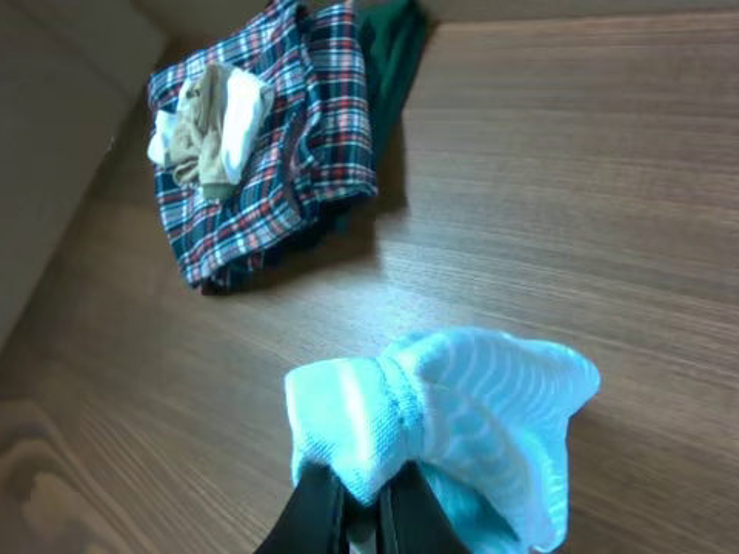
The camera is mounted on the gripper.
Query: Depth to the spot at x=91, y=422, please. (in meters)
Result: around 0.551 m
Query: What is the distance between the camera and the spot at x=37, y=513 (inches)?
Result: around 21.3 in
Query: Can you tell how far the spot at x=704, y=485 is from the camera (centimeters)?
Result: around 28.7 cm
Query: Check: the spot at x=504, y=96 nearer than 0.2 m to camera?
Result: nope
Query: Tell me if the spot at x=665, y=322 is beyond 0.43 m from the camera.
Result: nope
